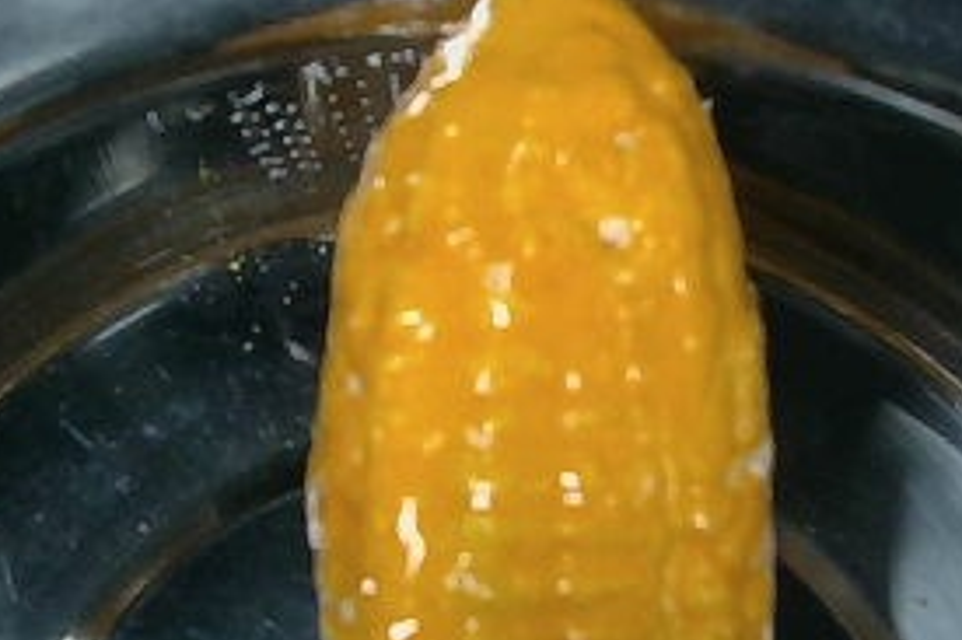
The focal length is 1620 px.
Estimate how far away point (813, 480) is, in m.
0.220
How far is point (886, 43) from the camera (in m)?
0.167
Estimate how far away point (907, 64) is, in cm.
16.7
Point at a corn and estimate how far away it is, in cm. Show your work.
Position in the image: (543, 487)
Edges: (313, 543), (775, 532)
Span in the image = √((775 − 313)² + (543 − 532)²) = 462 px
Actual span ≈ 4.2 cm
Depth = focal length × actual span ÷ span in the image = 1620 × 4.2 ÷ 462 = 14.7 cm
